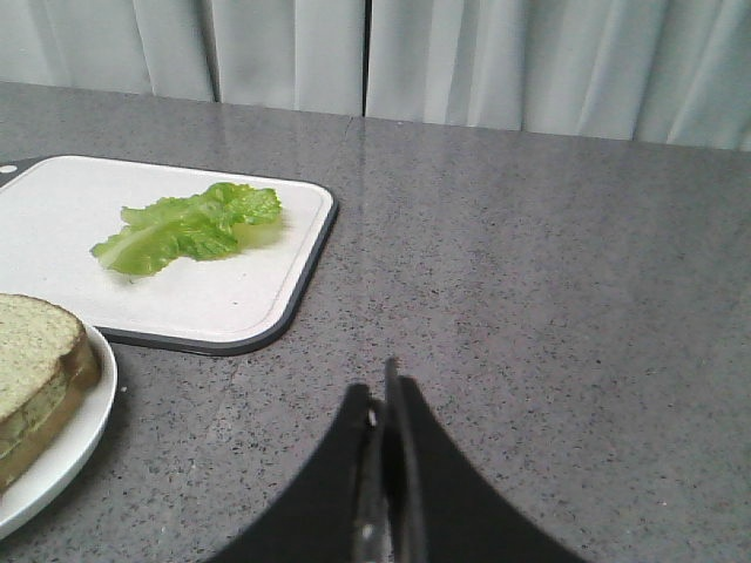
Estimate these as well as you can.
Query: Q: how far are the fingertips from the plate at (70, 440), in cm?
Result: 26.6
